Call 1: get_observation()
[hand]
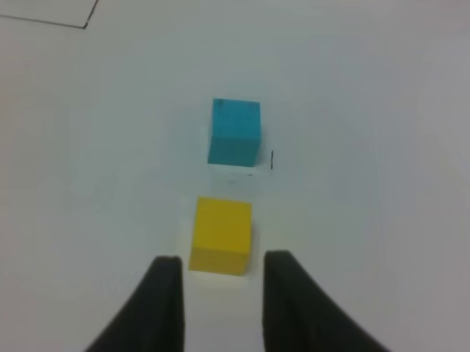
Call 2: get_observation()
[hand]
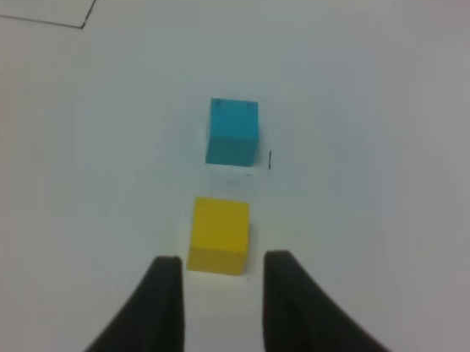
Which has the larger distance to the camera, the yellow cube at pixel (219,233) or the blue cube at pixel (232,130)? The blue cube.
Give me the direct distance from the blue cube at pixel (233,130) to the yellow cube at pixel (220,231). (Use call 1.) 9.2 centimeters.
